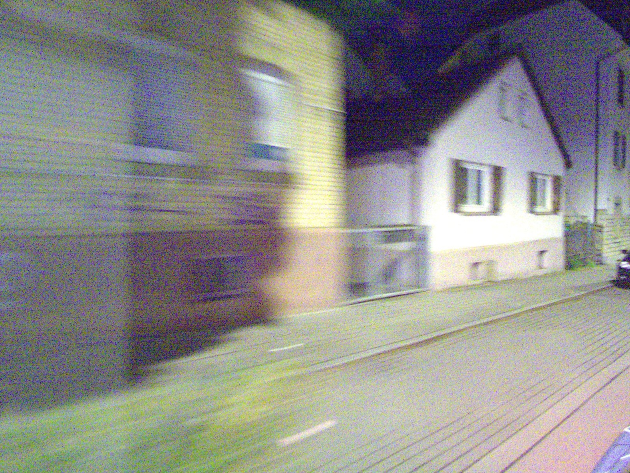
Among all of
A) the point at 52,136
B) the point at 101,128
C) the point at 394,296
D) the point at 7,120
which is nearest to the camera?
the point at 7,120

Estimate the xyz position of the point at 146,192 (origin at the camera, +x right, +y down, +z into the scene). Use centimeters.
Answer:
(-216, -55, 508)

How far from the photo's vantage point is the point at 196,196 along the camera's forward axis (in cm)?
552

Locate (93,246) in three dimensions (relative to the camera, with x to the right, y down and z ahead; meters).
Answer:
(-2.57, 0.11, 4.62)

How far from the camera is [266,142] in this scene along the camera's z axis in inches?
253

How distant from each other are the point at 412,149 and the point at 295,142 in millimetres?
3915

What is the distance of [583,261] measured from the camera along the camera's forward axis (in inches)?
617

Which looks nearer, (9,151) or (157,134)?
(9,151)

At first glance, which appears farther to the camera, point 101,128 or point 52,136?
point 101,128

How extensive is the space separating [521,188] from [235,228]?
9.94 m

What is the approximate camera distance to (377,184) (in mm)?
10553

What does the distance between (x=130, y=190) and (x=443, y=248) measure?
7.16 m

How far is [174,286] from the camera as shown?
5.29 metres

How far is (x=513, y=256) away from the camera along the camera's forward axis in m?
11.9

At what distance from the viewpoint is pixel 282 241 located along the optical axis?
6332 mm

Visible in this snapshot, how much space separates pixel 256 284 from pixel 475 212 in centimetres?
694

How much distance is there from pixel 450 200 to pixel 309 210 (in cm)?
459

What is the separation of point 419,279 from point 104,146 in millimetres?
7238

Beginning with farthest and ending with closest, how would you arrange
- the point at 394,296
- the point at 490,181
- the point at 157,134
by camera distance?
the point at 490,181, the point at 394,296, the point at 157,134

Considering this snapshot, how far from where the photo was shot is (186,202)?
5.44 meters

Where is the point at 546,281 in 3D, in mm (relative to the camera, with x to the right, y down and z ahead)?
(6713, 1256, 11440)

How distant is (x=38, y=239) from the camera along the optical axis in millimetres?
4310

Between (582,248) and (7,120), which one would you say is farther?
(582,248)
